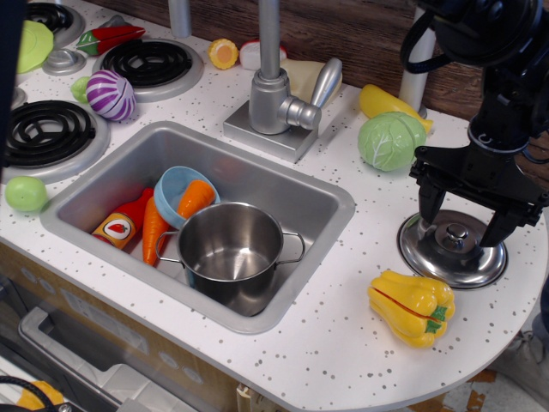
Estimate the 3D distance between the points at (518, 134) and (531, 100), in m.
0.024
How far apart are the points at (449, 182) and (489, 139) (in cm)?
6.5
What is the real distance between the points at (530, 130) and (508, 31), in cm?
11.8
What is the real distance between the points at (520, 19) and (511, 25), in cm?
0.4
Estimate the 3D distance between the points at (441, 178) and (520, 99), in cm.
10.1
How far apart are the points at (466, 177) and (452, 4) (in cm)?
20.1
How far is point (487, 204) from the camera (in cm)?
40.4
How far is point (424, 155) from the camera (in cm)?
40.3
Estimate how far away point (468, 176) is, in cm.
38.4
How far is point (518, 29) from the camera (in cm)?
22.9
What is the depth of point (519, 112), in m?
0.318
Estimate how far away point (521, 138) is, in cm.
34.6
